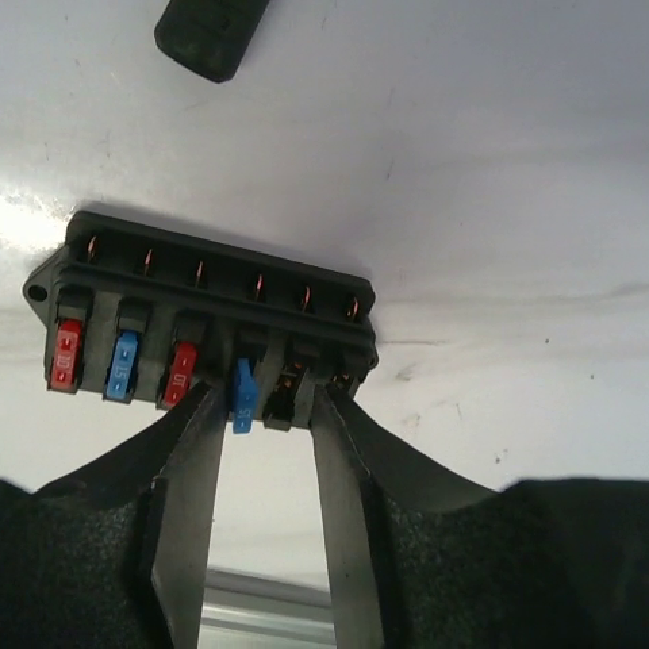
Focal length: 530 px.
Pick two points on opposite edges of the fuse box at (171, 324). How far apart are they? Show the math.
Real size ≈ 10.6 cm
Edge pixels: (23, 289), (369, 372)
Apparent size = sqrt((369 - 23)^2 + (372 - 289)^2) = 356 px
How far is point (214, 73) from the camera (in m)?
0.13
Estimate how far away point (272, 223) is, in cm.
16.1
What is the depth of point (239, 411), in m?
0.15
